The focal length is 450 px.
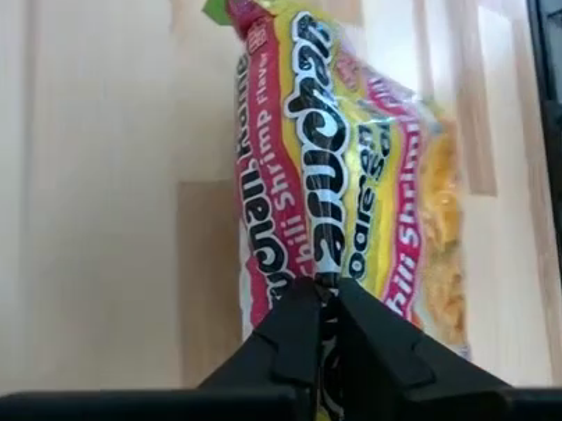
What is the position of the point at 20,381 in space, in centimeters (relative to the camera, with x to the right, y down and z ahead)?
(-7.1, 4.7, 12.1)

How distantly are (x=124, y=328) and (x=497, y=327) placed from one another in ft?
0.628

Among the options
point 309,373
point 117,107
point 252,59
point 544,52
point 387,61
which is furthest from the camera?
point 544,52

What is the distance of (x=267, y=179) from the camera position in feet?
0.358

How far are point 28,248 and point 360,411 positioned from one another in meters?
0.103

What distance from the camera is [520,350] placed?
0.244 m

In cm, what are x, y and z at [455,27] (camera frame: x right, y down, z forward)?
(9.8, -10.3, 25.2)

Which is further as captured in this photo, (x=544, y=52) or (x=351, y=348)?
(x=544, y=52)

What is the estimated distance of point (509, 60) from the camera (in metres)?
0.278

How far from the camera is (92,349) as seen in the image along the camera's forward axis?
0.433 feet

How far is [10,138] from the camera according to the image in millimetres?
129

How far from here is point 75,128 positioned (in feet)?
0.455

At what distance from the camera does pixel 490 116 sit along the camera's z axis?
25.9 cm

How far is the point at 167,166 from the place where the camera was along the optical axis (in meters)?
0.153

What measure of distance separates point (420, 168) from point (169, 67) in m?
0.092

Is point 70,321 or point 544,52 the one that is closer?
point 70,321

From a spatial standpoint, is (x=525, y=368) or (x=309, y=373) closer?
(x=309, y=373)

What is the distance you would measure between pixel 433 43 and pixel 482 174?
0.075 m

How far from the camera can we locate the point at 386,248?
0.392ft

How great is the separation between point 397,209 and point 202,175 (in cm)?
6.9

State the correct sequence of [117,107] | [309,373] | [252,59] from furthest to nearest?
1. [117,107]
2. [252,59]
3. [309,373]

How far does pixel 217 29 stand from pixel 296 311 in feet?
0.413

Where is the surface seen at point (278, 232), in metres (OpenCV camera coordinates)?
(0.000, 0.005, 0.105)
